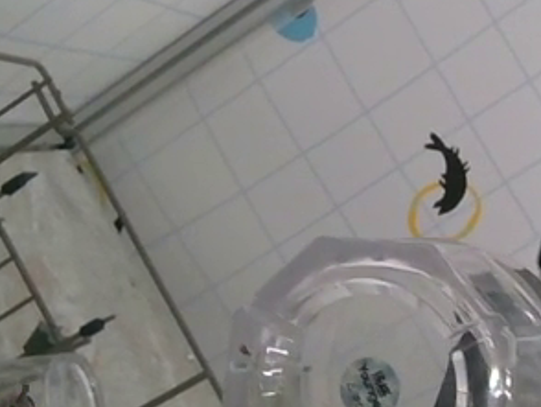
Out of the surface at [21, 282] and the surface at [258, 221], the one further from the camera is the surface at [258, 221].
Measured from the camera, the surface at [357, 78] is 29.8 inches away.
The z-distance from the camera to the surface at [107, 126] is 32.6 inches.
